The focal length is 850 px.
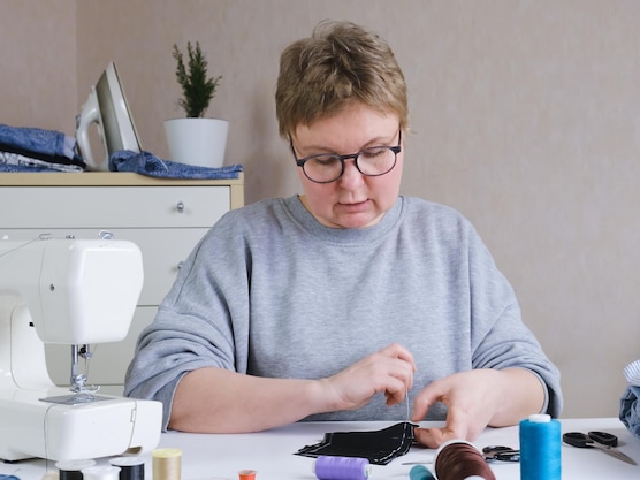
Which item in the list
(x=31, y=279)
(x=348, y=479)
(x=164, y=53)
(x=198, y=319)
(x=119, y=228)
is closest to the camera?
(x=348, y=479)

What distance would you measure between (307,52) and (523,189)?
1646 millimetres

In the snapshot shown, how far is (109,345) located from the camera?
8.31ft

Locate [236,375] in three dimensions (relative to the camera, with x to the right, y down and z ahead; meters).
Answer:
(-0.13, 0.21, 1.32)

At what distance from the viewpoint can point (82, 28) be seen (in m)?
3.13

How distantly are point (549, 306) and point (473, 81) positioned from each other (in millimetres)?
820

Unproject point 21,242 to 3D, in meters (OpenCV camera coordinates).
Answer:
(-0.42, 0.00, 1.20)

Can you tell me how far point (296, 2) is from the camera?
3011 millimetres

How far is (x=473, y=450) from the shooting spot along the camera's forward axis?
3.02 feet

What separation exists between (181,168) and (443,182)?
3.09 feet

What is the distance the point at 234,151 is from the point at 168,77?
37 centimetres

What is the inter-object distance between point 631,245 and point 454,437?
6.41 ft

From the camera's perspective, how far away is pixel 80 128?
2.67 metres

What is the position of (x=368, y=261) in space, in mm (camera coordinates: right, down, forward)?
(87, 39, 1523)

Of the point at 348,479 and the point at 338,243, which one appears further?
the point at 338,243

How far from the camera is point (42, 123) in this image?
3.04 m

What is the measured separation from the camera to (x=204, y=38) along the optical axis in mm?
3047

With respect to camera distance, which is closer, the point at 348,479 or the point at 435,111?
the point at 348,479

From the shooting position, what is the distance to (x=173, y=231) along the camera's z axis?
2.54 metres

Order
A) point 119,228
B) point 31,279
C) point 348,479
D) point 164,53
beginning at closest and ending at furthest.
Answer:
1. point 348,479
2. point 31,279
3. point 119,228
4. point 164,53

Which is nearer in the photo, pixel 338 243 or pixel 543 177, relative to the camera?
pixel 338 243

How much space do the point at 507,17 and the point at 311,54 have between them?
1.69m

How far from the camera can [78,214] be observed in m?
2.53
